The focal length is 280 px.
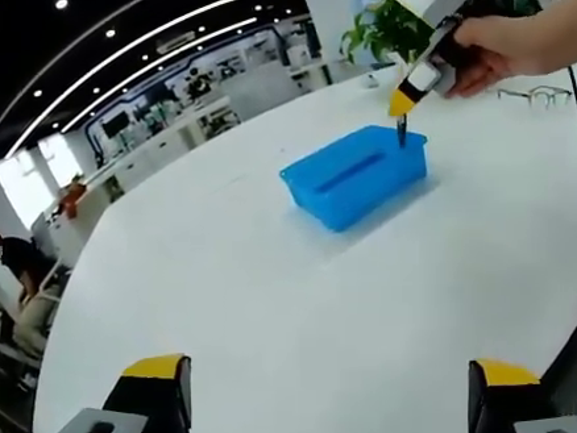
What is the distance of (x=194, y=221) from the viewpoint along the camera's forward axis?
494 millimetres

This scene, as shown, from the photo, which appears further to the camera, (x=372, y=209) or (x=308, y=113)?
(x=308, y=113)

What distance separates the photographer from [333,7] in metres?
2.63

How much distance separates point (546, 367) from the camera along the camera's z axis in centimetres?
10.4

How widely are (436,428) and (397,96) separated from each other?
301mm

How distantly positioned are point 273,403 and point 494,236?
0.816 ft

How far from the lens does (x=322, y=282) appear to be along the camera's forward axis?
263 mm

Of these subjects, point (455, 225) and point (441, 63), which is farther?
point (455, 225)

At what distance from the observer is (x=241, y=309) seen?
275 millimetres

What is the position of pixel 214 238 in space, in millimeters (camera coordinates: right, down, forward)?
(-115, 33, 415)

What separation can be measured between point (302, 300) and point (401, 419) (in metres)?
0.14

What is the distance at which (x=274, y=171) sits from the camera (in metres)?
0.53

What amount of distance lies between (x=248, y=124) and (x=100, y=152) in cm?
514.1

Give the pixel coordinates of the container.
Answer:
(356, 174)

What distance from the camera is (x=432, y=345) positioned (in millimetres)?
166

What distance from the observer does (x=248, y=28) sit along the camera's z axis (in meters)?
4.25

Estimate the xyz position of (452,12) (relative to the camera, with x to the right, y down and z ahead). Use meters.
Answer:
(0.129, -0.178, 0.158)

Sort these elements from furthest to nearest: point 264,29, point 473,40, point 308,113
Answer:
point 264,29 > point 308,113 > point 473,40
